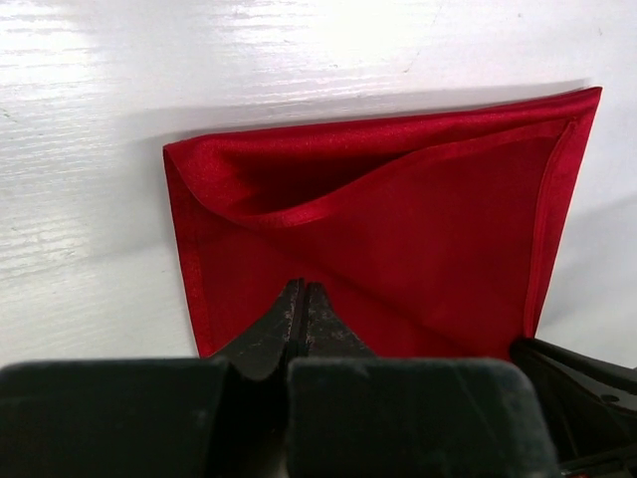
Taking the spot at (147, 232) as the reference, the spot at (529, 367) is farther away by 4.4 inches.
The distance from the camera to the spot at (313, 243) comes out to 7.4 inches.
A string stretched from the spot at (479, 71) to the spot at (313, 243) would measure 4.7 inches.
